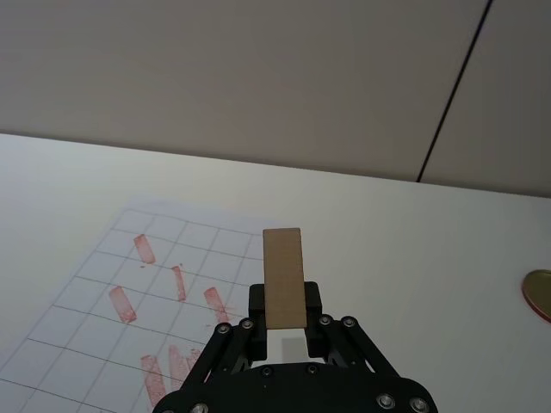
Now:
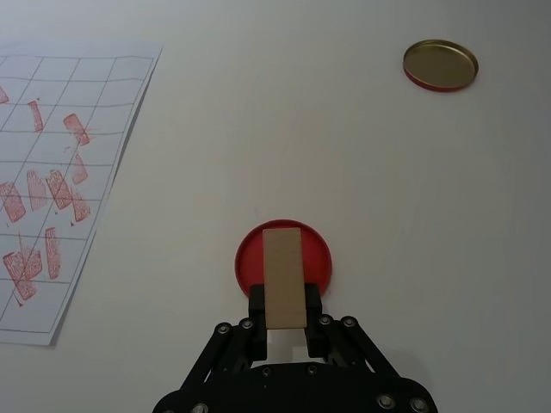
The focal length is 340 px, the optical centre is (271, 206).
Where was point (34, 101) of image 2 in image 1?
[178, 266]
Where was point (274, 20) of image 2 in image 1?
[396, 219]
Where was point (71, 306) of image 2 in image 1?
out of view
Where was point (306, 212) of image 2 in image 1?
out of view
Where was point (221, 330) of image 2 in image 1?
on the gripper
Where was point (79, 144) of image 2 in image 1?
hidden
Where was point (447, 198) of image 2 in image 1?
out of view
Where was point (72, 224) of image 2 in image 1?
out of view
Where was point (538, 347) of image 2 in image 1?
out of view
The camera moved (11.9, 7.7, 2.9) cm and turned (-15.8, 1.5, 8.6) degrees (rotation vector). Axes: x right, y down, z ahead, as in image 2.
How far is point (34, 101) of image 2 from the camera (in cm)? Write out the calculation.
Same point in image 1: (178, 266)
Lens distortion: small
Without the rotation = (178, 266) rotated by (15.8, -1.5, -8.6) degrees = (173, 186)
Shift in x = 173 − 34 = 139 px
Pixels from centre = 173 − 271 = -98 px
Depth = (focal length × move right − pixels from centre × move ahead) ÷ shift = (340 × 11.9 − (-98) × 2.9) ÷ 139 = (4046 − (-284.2)) ÷ 139 = 4330.2 ÷ 139 = 31.2 cm
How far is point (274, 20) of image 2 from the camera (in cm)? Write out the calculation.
Same point in image 1: (396, 219)
Lens distortion: small
Without the rotation = (396, 219) rotated by (15.8, -1.5, -8.6) degrees = (384, 105)
Shift in x = 384 − 274 = 110 px
Pixels from centre = 384 − 271 = 113 px
Depth = (focal length × move right − pixels from centre × move ahead) ÷ shift = (340 × 11.9 − 113 × 2.9) ÷ 110 = (4046 − 327.7) ÷ 110 = 3718.3 ÷ 110 = 33.8 cm
